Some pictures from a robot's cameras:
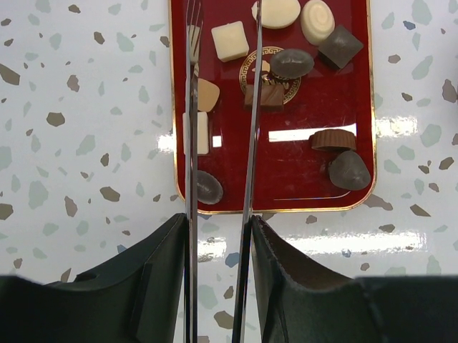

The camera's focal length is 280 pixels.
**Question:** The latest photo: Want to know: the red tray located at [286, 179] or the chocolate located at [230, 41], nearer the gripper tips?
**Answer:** the red tray

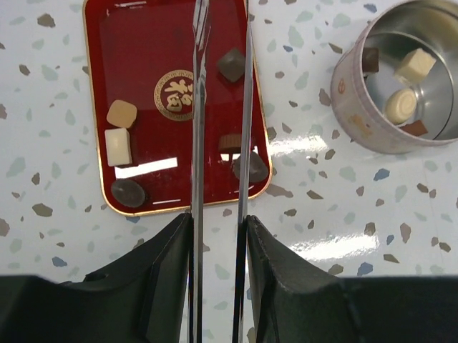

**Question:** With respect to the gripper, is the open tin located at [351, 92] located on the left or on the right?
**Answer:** right

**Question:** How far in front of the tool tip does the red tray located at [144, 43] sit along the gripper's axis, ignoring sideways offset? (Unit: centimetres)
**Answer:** roughly 22.4 cm

